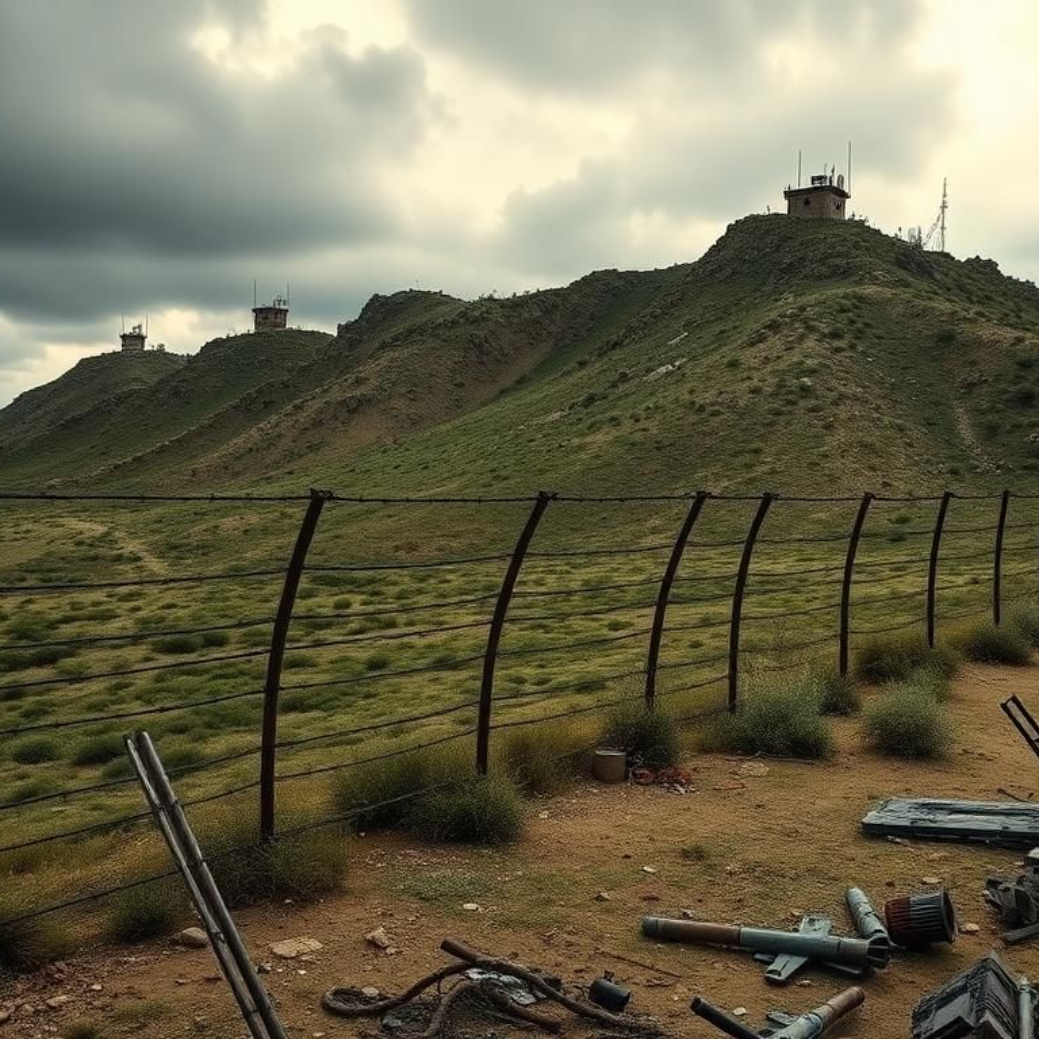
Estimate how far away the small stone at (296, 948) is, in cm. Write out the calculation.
Endpoints: (271, 953), (321, 943)
Real size ~ 28.8 cm
Apparent size = sqrt((321 - 271)**2 + (953 - 943)**2) = 51 px
Focal length ~ 1010 px
Distance from the camera = focal length * real size / apparent size = 1010 * 28.8 / 51 = 570.4 cm
